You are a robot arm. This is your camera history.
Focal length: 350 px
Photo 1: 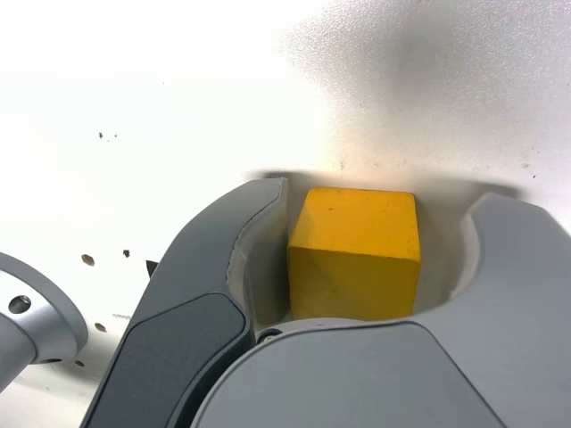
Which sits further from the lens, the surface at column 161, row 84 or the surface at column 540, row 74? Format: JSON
{"answer": "surface at column 161, row 84"}
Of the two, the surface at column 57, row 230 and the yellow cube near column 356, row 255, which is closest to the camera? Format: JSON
{"answer": "yellow cube near column 356, row 255"}
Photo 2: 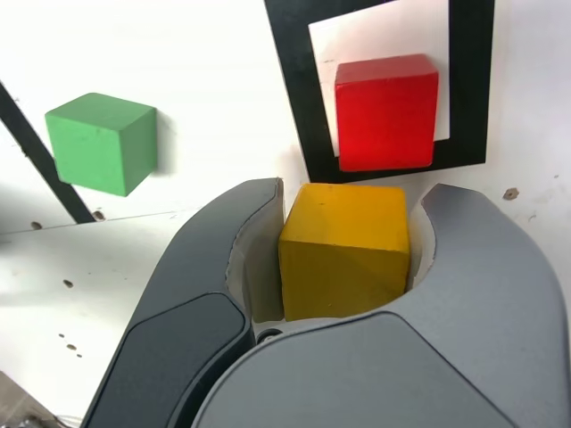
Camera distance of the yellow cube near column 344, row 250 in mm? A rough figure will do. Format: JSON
{"answer_mm": 104}
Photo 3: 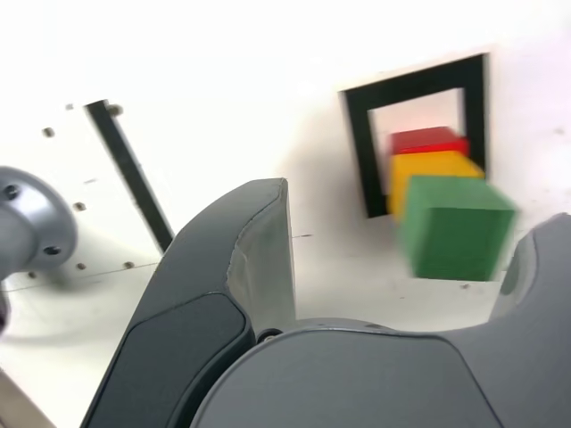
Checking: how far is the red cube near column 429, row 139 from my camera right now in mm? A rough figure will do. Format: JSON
{"answer_mm": 231}
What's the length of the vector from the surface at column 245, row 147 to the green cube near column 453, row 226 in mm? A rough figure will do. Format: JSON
{"answer_mm": 165}
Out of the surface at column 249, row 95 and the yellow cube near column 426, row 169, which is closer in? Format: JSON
{"answer": "yellow cube near column 426, row 169"}
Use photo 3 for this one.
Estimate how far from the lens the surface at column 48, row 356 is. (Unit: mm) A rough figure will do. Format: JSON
{"answer_mm": 413}
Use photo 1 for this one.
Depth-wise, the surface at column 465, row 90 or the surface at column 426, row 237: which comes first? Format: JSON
{"answer": "surface at column 465, row 90"}
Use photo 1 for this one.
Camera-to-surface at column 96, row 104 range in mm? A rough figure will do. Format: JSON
{"answer_mm": 146}
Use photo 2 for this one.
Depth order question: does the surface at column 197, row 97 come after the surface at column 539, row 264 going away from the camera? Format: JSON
{"answer": true}
